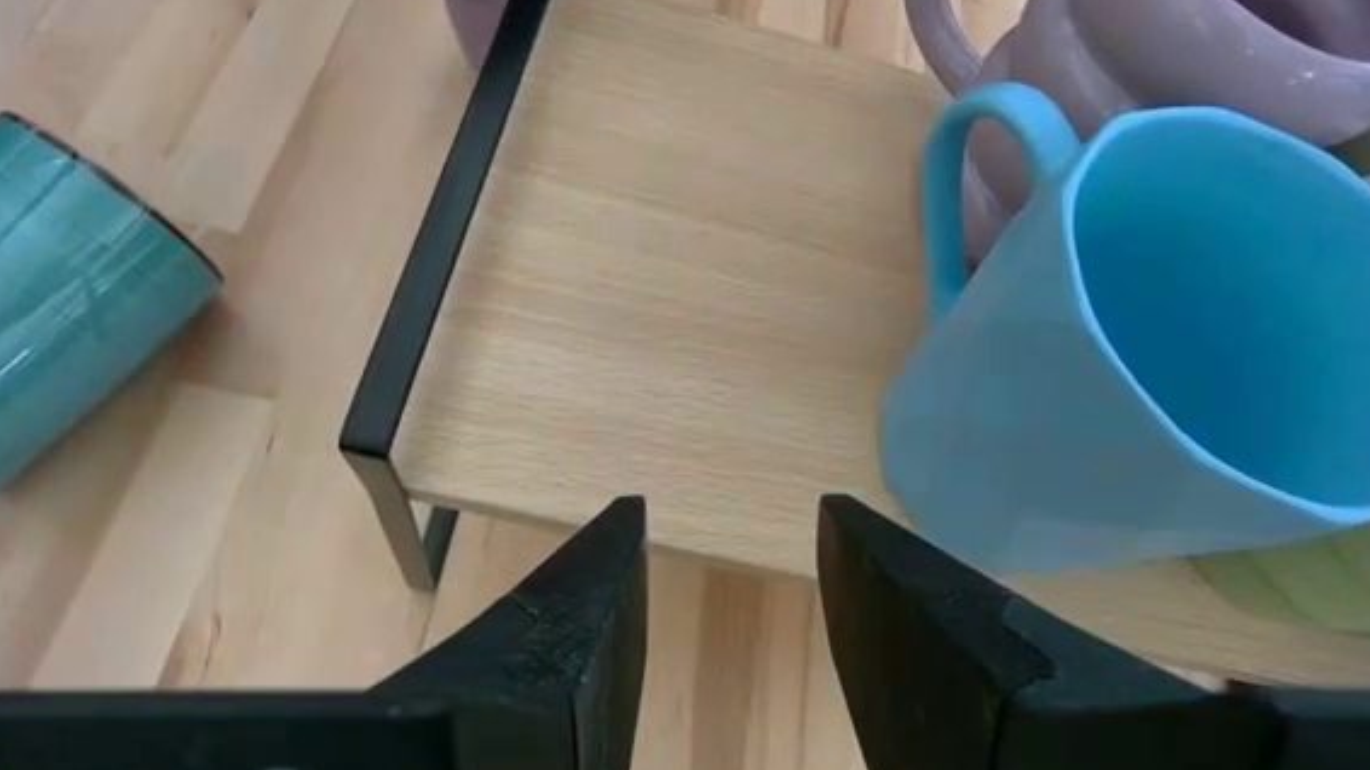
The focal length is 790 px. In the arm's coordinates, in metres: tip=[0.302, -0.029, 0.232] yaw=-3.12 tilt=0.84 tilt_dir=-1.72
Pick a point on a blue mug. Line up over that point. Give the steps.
Blue mug: at (1158, 335)
Spot straight below the gripper: (583, 691)
Gap right in the image ≈ 0.130 m
Gap up in the image ≈ 0.073 m
Image right, in the arm's axes = (cos(yaw), sin(yaw)) = (cos(-3.12), sin(-3.12)) = (-1.000, -0.022)
Image up, in the arm's axes = (-sin(yaw), cos(yaw)) = (0.022, -1.000)
Move = gap right × image right + gap up × image up = 0.130 × (-1.000, -0.022) + 0.073 × (0.022, -1.000) = (-0.128, -0.076) m
Goal = tip + move = (0.302, -0.029) + (-0.128, -0.076) = (0.174, -0.105) m
Distance to move = √((-0.128)² + (-0.076)²) = 0.149 m
Lined up before the move (within 0.02 m)? 0.149 ≥ 0.02, so no
